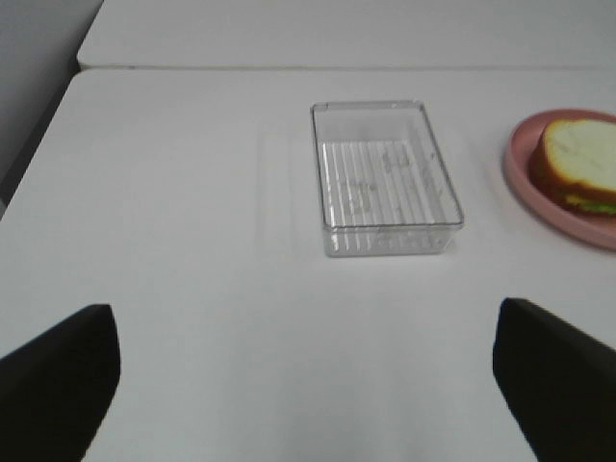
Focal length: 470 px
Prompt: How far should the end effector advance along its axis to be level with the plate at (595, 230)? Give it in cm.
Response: I'd say 32.1 cm.

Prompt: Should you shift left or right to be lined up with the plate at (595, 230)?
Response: For the plate at (595, 230), it's right.

